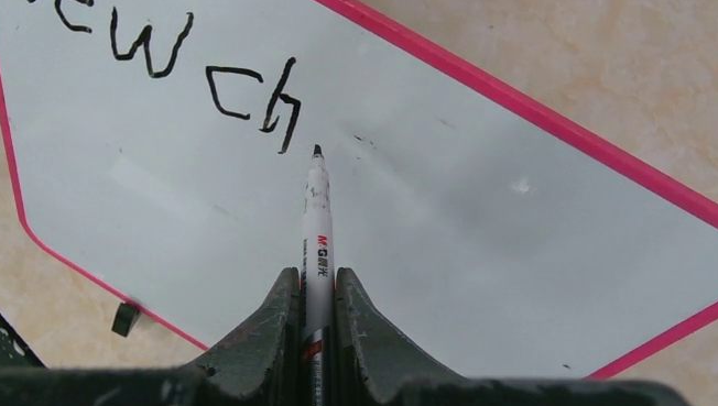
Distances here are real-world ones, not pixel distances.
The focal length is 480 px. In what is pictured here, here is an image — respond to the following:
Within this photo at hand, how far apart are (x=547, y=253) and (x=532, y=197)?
1.10 inches

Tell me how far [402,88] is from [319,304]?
0.098 metres

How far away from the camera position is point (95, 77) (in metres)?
0.226

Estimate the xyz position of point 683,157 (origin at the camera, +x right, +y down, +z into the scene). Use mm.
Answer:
(263, -36, 397)

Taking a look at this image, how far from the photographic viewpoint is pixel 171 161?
0.795 feet

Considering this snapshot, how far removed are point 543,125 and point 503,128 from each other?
0.043 feet

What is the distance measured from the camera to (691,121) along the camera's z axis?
399 millimetres

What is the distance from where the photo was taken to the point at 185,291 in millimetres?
311

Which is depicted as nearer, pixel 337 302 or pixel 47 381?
pixel 47 381

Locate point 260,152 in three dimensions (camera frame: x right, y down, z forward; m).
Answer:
(-0.046, -0.023, 0.218)

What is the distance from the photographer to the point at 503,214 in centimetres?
19.2

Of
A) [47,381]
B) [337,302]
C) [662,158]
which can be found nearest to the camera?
[47,381]

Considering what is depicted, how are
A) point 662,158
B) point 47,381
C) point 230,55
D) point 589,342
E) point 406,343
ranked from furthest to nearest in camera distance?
point 662,158
point 589,342
point 230,55
point 406,343
point 47,381

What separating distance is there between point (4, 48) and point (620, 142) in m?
0.428

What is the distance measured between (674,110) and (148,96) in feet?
1.312

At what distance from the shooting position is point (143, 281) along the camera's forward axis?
0.322m

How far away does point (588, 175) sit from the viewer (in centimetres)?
17.2

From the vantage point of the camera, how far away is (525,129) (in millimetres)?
170

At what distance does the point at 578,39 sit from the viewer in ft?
1.315

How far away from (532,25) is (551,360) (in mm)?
284

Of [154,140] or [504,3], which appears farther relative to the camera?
[504,3]

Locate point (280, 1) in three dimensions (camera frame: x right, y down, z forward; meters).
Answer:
(-0.029, -0.073, 0.173)

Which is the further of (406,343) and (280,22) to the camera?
(280,22)
